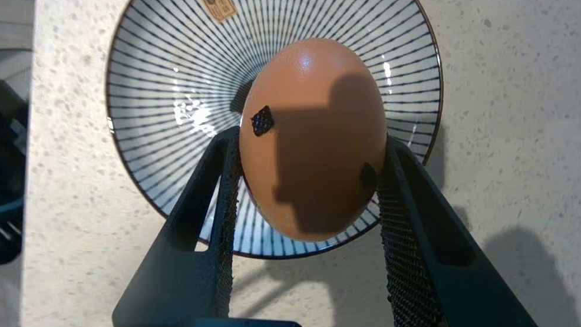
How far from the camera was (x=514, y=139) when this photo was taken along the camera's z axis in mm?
240

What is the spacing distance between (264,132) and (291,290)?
17.6 centimetres

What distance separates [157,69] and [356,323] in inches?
7.95

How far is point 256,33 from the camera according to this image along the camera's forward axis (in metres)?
0.22

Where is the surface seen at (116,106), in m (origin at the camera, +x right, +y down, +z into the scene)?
(-0.097, -0.031, 0.203)

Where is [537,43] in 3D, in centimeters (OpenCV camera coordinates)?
(15.1, -7.3, 23.6)

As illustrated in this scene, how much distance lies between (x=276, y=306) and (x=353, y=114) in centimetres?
18.5

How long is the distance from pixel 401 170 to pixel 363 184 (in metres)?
0.01

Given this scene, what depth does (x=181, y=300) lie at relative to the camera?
0.07 metres

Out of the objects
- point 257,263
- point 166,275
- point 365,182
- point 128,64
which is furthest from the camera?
point 257,263

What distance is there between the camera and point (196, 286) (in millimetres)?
71

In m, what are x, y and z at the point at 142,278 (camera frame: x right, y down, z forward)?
(-0.029, 0.022, 0.071)

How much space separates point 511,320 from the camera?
0.07m

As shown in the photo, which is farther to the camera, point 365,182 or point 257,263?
point 257,263

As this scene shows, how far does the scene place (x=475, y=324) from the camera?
6.6cm

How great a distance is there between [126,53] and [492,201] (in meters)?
0.24

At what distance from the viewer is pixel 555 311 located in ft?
0.83

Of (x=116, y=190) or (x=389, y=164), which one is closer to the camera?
(x=389, y=164)

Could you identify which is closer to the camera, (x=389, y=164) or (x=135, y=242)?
(x=389, y=164)

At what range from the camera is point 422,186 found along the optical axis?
97 mm

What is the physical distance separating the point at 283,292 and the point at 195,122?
0.12 meters

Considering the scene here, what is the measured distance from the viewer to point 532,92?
239 mm

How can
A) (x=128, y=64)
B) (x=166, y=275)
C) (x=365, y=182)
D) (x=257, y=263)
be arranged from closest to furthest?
1. (x=166, y=275)
2. (x=365, y=182)
3. (x=128, y=64)
4. (x=257, y=263)
